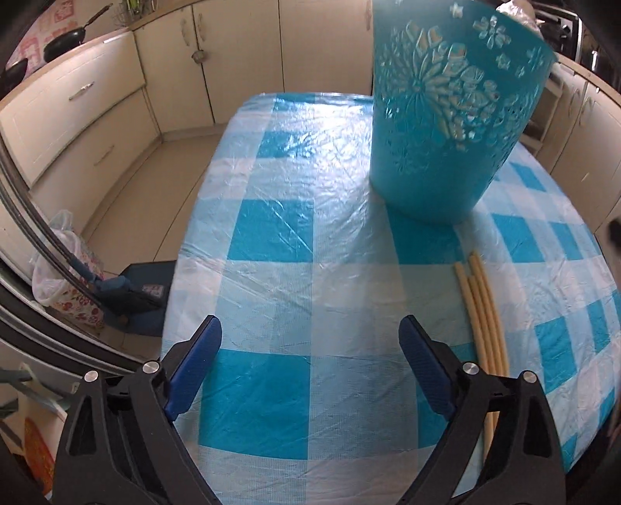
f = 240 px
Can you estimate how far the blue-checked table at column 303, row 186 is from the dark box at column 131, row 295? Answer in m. 0.405 m.
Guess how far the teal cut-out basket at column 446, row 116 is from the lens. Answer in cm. 9.6 cm.
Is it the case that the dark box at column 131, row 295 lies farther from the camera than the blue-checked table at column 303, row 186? Yes.
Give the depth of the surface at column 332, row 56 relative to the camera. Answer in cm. 69.9 cm.
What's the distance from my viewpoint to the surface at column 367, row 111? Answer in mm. 275 mm.
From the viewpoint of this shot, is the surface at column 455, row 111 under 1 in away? No.
